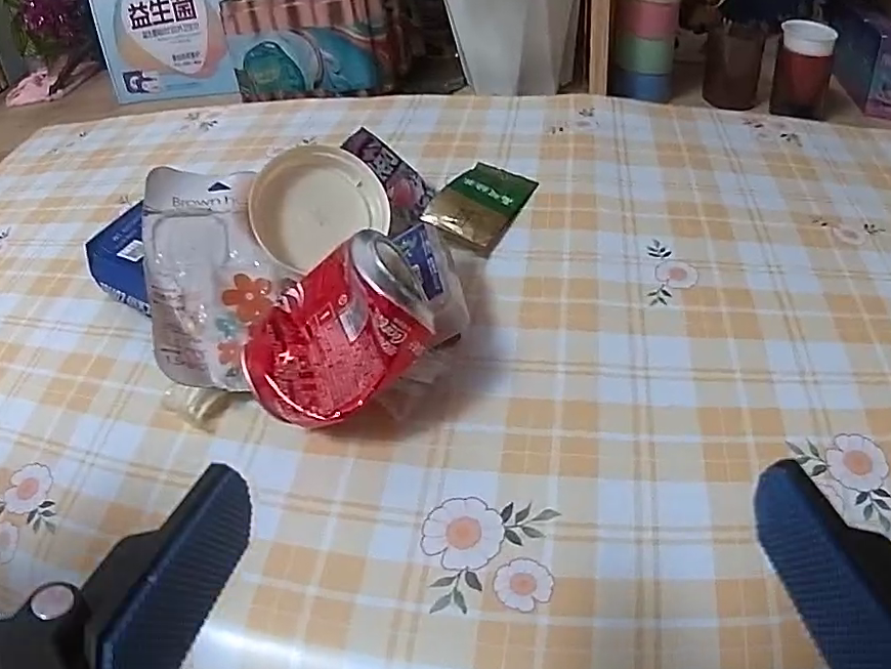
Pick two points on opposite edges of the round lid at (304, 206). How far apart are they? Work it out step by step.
Real size: about 8.7 cm
Edges: (254, 233), (372, 171)
Apparent size = sqrt((372 - 254)^2 + (233 - 171)^2) = 133 px
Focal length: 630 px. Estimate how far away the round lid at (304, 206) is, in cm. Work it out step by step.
Distance from the camera = focal length * real size / apparent size = 630 * 8.7 / 133 = 41.2 cm
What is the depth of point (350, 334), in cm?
31.3
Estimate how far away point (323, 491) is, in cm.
30.2
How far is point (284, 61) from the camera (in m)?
0.670
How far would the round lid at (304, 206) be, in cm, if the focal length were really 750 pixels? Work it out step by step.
Distance from the camera = focal length * real size / apparent size = 750 * 8.7 / 133 = 49.1 cm
